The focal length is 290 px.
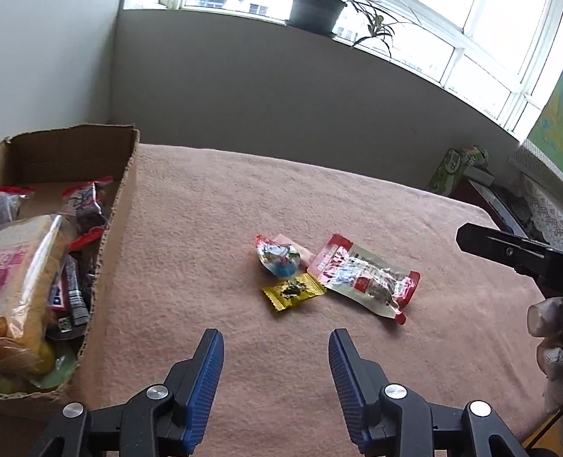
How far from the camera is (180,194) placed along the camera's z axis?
11.36 inches

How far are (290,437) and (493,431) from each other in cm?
13.3

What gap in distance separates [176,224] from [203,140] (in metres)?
0.599

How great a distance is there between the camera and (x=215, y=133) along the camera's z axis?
78.2 cm

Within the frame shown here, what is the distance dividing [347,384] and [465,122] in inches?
43.63

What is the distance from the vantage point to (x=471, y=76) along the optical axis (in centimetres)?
146.7

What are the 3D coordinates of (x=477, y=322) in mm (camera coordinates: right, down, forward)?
(220, 98, 264)

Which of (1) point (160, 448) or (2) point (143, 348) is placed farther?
(2) point (143, 348)

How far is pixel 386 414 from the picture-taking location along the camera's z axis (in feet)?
0.199

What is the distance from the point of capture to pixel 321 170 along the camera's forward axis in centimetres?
41.3

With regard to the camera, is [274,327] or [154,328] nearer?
[154,328]

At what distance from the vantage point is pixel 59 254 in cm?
15.9

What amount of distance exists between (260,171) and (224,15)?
51.2 centimetres

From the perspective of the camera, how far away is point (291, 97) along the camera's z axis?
2.466 ft

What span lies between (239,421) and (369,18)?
72.4 cm

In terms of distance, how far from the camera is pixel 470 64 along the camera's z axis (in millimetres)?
1407

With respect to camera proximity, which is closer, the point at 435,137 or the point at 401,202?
the point at 401,202

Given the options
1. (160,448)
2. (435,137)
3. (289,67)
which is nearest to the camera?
(160,448)

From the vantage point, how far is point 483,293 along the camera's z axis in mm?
309

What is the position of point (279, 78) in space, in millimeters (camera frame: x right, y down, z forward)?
(-4, -399, 709)

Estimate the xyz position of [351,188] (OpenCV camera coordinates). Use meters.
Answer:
(0.096, -0.056, 0.398)

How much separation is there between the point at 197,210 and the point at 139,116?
23.46 inches

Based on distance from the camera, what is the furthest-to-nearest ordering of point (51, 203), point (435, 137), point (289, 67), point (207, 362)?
point (435, 137)
point (289, 67)
point (51, 203)
point (207, 362)
